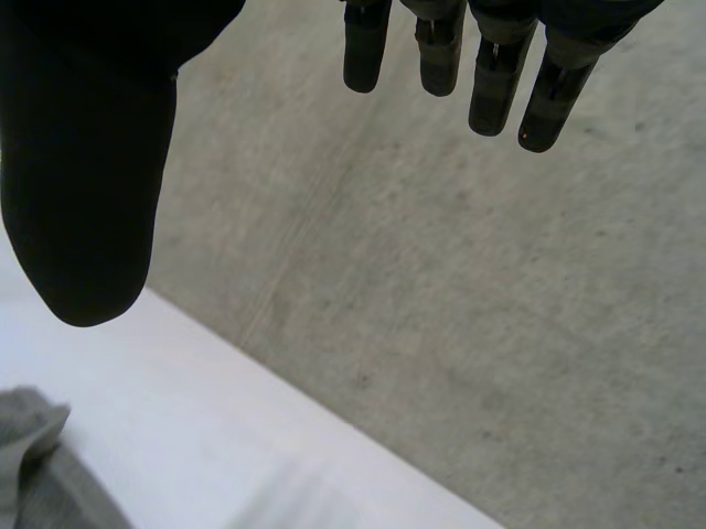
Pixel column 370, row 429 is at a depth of 697 mm.
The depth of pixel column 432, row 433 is 673 mm.
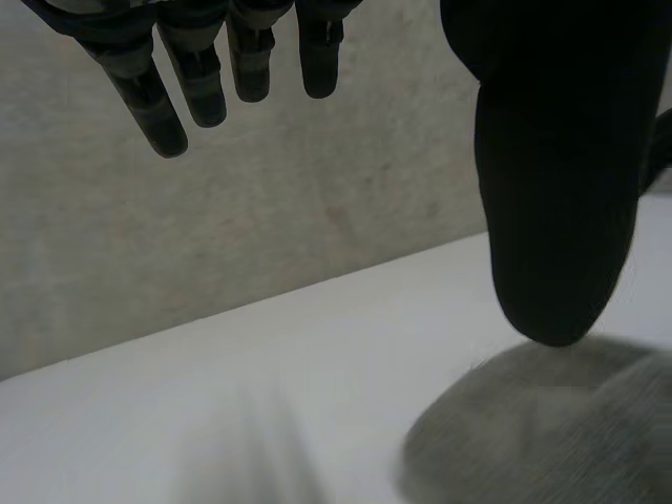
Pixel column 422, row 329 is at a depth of 471 mm.
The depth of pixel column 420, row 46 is 702 mm.
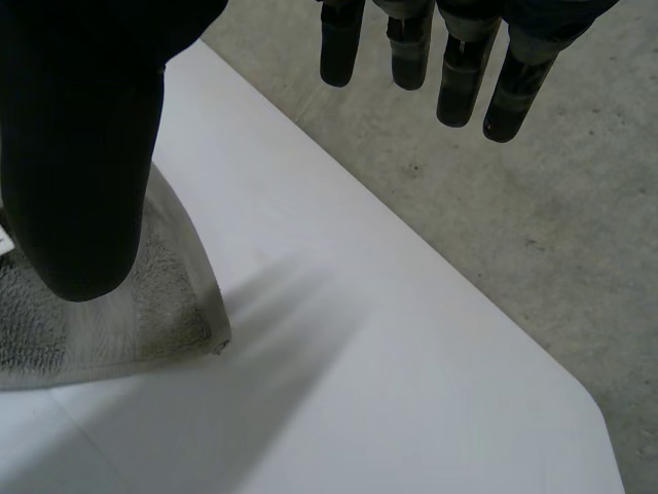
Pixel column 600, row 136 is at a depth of 521 mm.
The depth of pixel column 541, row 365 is 586 mm.
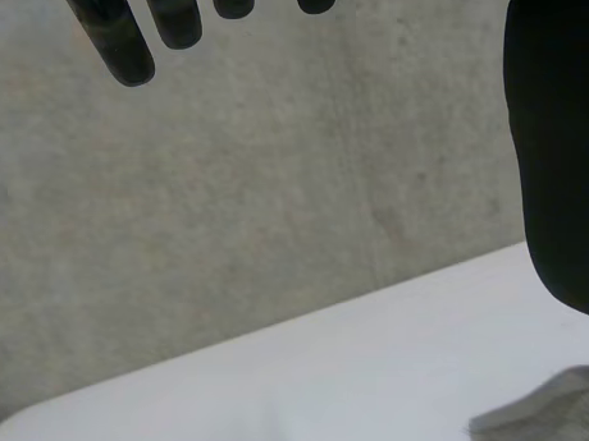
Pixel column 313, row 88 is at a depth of 695 mm.
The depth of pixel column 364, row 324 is 675 mm.
